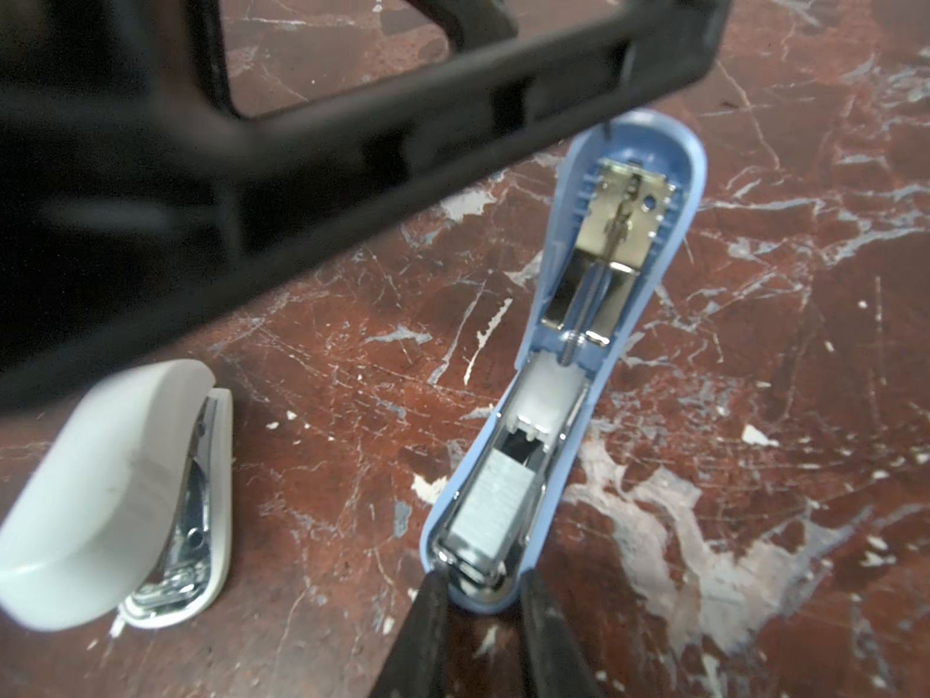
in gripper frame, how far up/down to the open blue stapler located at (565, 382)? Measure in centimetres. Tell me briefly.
It's 3.5 cm up.
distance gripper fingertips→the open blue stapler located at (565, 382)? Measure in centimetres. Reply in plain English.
Distance from the fingertips to the open blue stapler located at (565, 382): 5.2 cm.
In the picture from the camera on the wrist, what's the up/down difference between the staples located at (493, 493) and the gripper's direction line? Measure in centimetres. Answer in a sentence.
In the eye-in-hand camera, the up/down gap between the gripper's aim and the staples located at (493, 493) is 1.3 cm up.
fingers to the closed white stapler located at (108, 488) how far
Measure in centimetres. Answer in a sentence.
The separation between the fingertips and the closed white stapler located at (108, 488) measures 8.1 cm.
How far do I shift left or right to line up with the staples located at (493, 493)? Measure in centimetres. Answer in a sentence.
The horizontal offset in the image from the tool tip to the staples located at (493, 493) is 0.5 cm right.
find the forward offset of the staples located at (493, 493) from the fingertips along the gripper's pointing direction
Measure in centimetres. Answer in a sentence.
Depth-wise, along the approach, the staples located at (493, 493) lie in front of the fingers by 1.5 cm.
